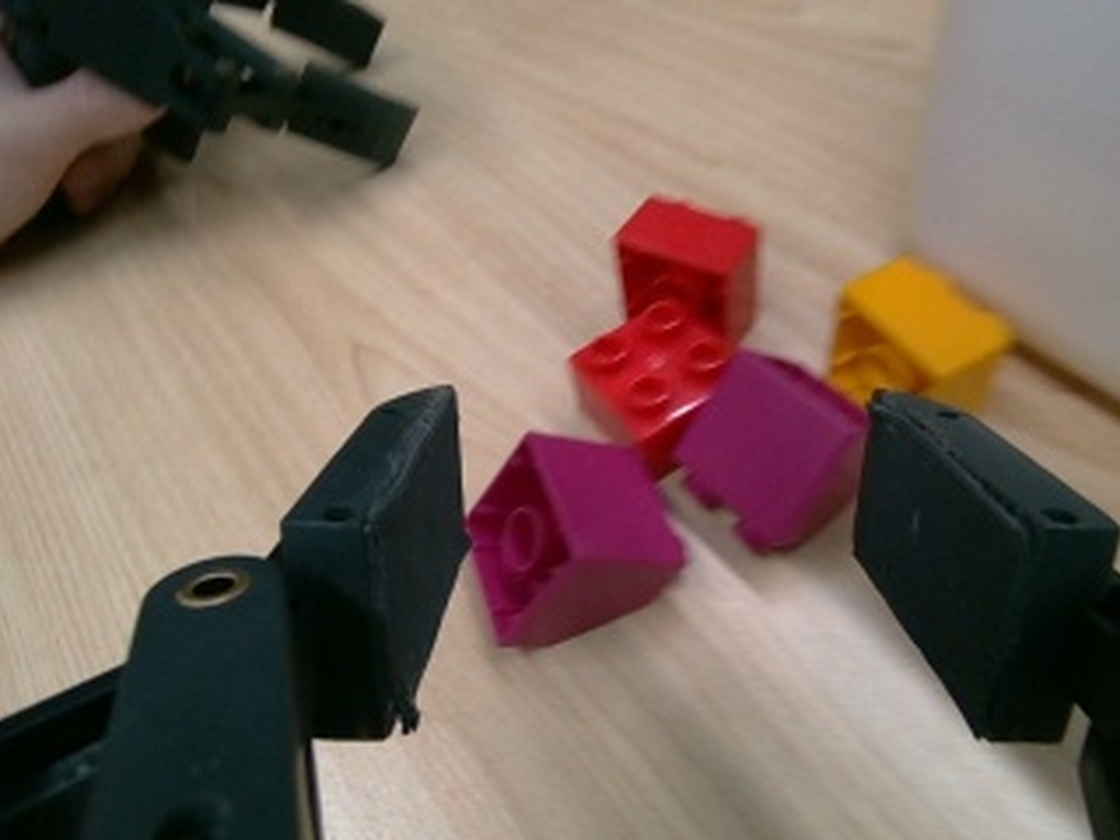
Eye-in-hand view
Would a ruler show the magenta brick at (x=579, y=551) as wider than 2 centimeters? yes
